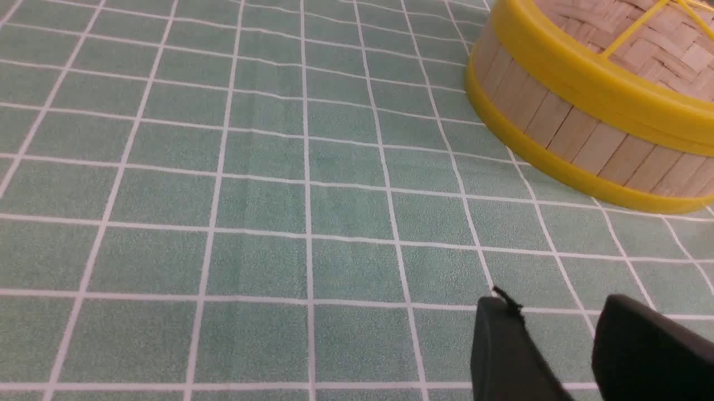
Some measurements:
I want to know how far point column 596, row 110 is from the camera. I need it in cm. 30.4 cm
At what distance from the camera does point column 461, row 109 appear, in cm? 37.6 cm
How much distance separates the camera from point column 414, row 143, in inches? 13.1 in
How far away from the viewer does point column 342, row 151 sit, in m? 0.311 m
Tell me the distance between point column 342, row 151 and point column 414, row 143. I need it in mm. 52 mm
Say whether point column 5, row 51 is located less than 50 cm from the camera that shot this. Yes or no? Yes
